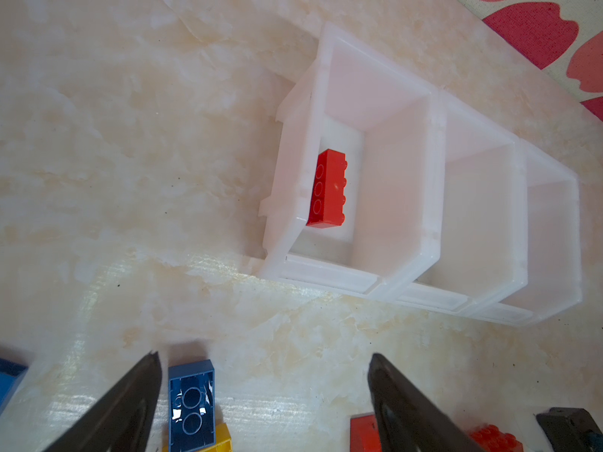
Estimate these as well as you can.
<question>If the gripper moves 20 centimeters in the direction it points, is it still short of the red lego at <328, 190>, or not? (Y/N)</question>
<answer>N</answer>
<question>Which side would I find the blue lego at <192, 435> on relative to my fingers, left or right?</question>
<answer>left</answer>
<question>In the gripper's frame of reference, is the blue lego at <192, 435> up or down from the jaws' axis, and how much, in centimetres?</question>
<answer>down by 11.8 centimeters</answer>
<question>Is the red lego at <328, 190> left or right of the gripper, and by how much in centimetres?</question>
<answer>right by 5.9 centimeters</answer>
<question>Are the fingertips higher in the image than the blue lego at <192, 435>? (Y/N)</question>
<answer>Y</answer>
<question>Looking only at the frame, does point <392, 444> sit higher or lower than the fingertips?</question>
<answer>lower</answer>
